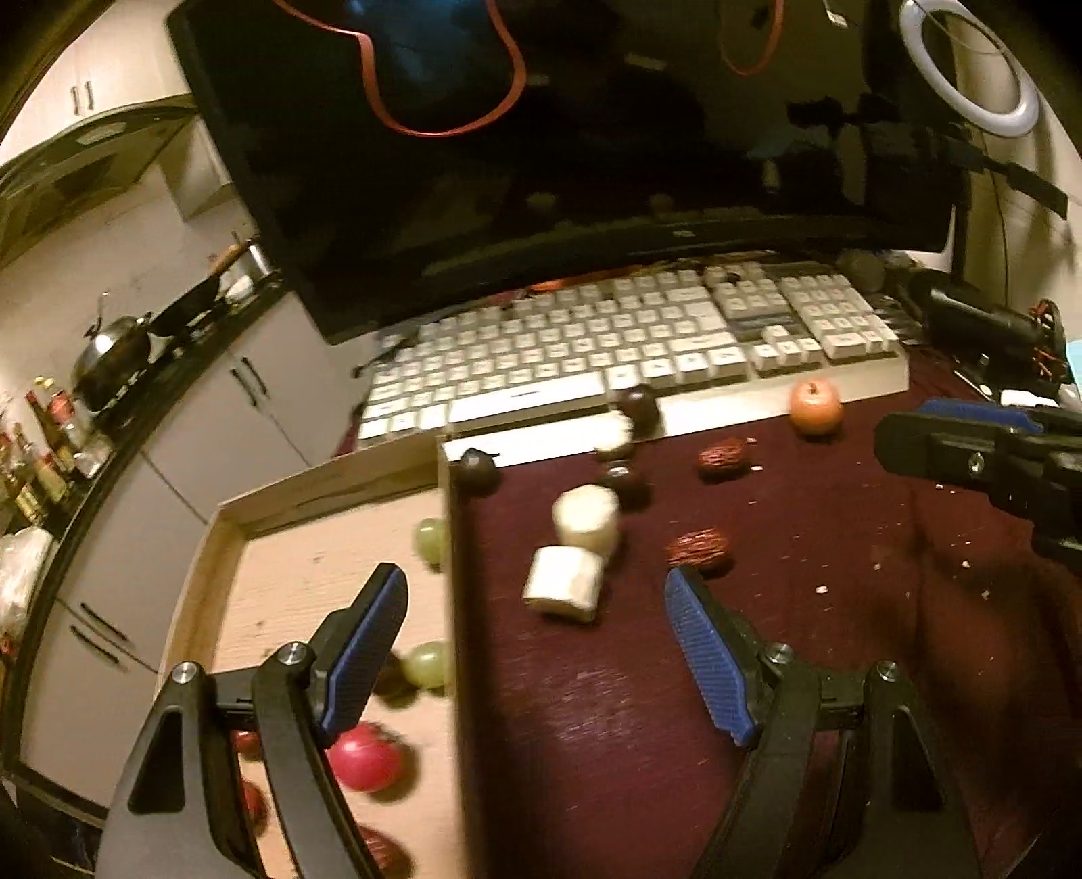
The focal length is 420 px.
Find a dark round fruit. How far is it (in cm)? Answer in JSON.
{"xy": [636, 401], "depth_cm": 24.1}
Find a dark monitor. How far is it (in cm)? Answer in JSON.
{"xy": [633, 151], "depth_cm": 25.4}
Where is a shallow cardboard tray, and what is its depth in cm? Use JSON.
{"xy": [287, 554], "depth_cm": 25.2}
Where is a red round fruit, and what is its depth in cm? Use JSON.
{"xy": [366, 761], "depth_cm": 12.1}
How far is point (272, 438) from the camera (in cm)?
100.1
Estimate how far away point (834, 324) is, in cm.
24.7
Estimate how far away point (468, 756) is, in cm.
13.0
